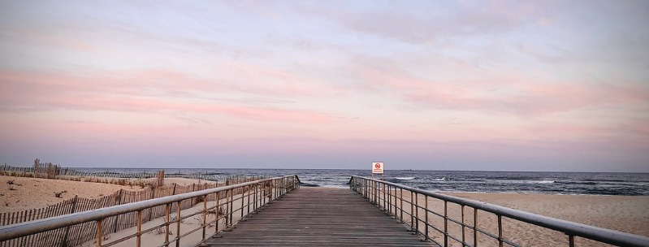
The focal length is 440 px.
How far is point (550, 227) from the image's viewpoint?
3.25 metres

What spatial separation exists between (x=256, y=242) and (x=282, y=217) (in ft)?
13.0

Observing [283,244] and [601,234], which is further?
[283,244]

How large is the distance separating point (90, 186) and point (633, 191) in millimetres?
58832

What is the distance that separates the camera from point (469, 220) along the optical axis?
1994 cm

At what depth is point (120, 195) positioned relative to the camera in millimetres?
13961

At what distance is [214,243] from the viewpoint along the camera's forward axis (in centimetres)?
753

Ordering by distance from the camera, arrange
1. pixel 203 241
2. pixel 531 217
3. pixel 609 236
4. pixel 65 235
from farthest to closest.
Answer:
pixel 65 235 → pixel 203 241 → pixel 531 217 → pixel 609 236

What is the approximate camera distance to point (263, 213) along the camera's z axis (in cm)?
1258

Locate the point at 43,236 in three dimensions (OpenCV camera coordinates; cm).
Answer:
(-595, 238, 937)

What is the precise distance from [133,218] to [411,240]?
30.9 ft

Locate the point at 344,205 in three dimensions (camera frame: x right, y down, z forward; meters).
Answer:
(0.69, 2.78, 14.95)

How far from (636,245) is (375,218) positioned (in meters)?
9.41

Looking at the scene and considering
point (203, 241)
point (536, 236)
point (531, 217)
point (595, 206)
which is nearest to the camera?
point (531, 217)

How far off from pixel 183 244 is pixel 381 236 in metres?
5.36

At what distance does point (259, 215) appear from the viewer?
39.1 feet

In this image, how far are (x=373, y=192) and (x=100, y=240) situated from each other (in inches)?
524

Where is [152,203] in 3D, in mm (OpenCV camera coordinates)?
(-1857, 863, 4773)

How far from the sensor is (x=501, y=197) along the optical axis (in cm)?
3859

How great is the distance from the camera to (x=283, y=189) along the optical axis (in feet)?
71.5

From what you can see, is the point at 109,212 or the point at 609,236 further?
the point at 109,212

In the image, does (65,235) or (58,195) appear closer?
(65,235)

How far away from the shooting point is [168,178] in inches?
2061
